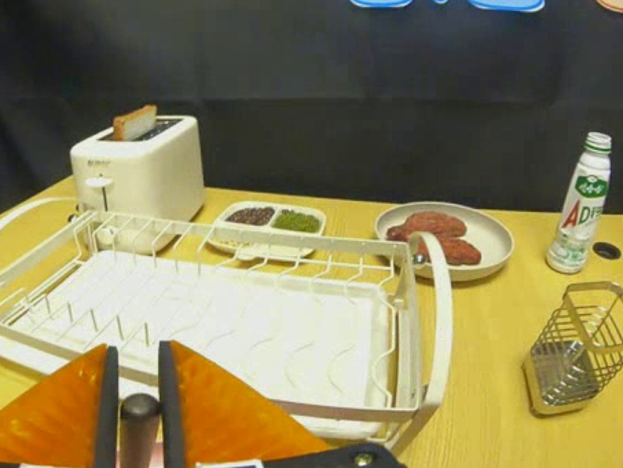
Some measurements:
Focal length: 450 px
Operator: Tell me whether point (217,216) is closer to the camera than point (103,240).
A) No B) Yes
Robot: A) No
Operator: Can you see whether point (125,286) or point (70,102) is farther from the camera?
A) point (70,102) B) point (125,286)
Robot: A) point (70,102)
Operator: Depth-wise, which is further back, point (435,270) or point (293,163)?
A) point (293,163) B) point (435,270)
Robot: A) point (293,163)
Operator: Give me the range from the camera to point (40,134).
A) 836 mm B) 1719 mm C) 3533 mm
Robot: A) 836 mm
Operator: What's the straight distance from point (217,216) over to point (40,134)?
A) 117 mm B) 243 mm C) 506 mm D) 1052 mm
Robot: C) 506 mm
